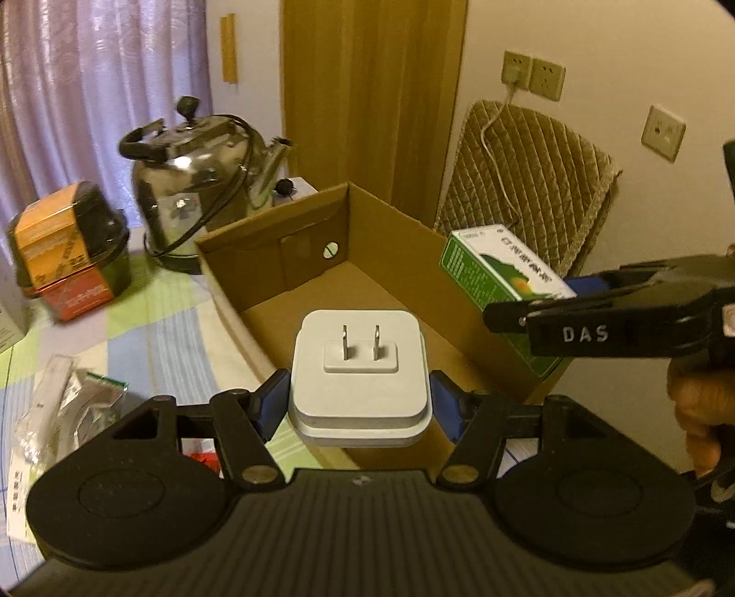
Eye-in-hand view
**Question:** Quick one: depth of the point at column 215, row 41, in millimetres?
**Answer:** 837 mm.

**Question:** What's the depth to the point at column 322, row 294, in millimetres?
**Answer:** 454 mm.

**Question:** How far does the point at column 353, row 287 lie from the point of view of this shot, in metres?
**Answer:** 0.466 m.

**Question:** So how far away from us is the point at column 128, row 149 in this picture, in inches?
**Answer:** 13.2 in.

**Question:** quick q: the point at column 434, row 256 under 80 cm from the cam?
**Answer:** Yes.

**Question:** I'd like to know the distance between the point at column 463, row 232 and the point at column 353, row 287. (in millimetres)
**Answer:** 255 mm.

